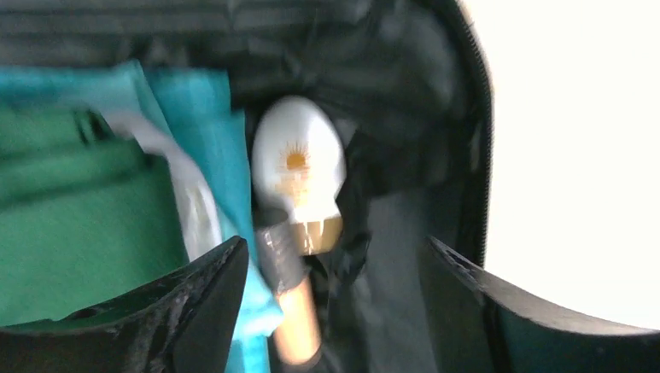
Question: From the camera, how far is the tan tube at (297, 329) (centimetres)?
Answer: About 24.2 centimetres

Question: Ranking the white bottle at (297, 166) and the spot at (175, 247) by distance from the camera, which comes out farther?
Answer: The white bottle at (297, 166)

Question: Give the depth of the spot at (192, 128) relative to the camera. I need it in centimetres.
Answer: About 18.2 centimetres

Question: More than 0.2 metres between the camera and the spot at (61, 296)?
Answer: No

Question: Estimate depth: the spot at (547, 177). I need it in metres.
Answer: About 0.287 metres

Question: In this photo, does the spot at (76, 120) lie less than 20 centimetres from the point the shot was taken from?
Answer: Yes

